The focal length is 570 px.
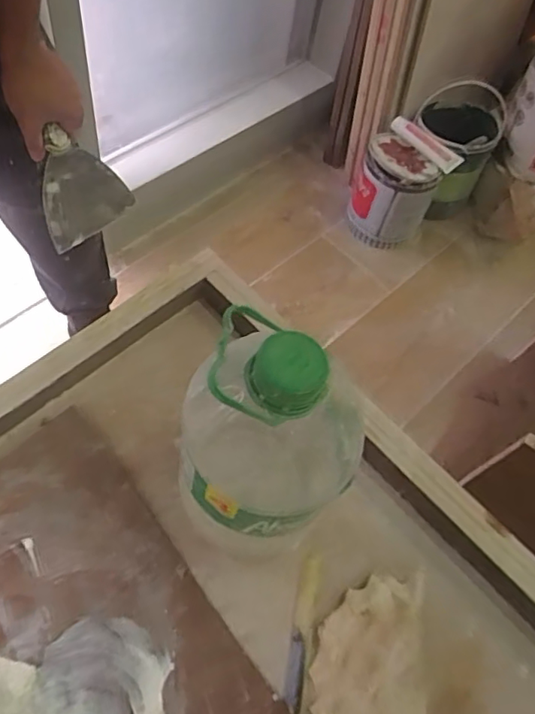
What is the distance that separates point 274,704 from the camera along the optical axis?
56.3 centimetres

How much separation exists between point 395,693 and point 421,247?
0.85 m

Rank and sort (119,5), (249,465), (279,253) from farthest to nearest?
(279,253) > (119,5) > (249,465)

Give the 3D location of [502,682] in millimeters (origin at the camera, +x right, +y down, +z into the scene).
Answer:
(199, 274, 591)

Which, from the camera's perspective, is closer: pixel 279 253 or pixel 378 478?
pixel 378 478

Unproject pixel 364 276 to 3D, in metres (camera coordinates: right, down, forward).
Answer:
(0.193, -0.177, 1.196)

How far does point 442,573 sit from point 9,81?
2.149 feet

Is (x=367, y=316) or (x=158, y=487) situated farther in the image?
(x=367, y=316)

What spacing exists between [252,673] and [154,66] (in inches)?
36.54

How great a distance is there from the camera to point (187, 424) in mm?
462

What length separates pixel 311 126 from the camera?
127.3 centimetres

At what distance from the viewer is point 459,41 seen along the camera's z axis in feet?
3.37

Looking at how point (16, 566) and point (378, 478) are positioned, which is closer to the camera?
point (16, 566)

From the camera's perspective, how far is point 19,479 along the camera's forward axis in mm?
607

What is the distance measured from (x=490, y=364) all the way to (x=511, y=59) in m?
0.68

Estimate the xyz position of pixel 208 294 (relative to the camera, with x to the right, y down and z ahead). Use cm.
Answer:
(-7.8, -8.6, 71.9)

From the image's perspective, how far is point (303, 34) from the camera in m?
1.19

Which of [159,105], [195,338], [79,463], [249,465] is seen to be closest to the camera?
[249,465]

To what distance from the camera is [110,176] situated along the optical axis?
0.65m

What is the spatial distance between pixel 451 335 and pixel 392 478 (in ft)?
1.81

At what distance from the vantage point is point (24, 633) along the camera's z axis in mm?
556

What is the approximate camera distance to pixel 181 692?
559mm

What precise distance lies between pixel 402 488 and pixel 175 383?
28.4cm
